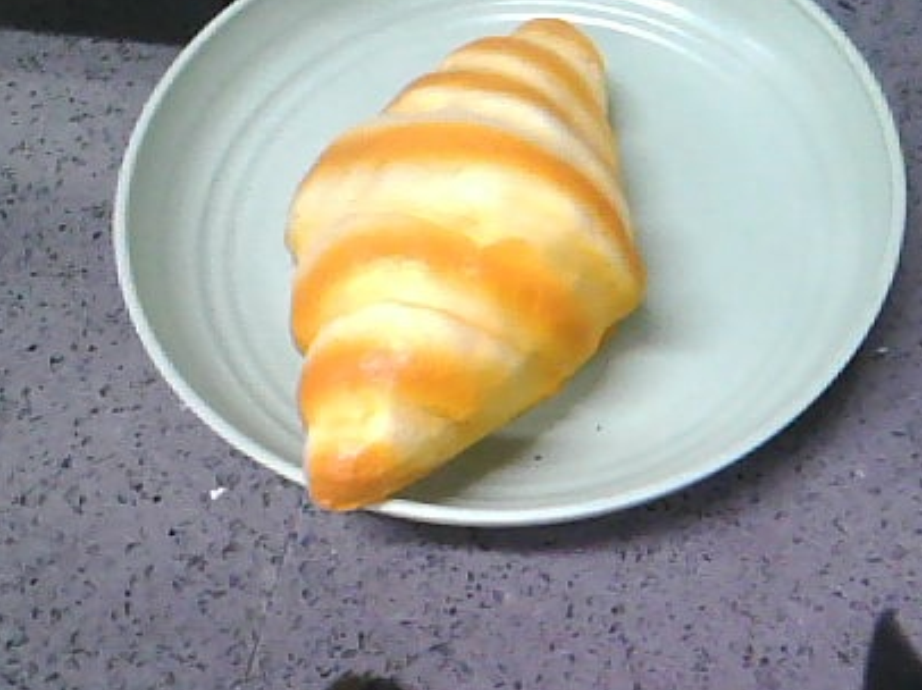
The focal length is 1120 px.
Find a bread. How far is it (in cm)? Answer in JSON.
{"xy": [466, 262], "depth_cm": 23.6}
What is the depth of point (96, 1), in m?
0.36
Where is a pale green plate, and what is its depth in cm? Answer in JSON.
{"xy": [755, 125], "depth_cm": 31.9}
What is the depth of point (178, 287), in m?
0.28
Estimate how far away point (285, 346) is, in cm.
28.8
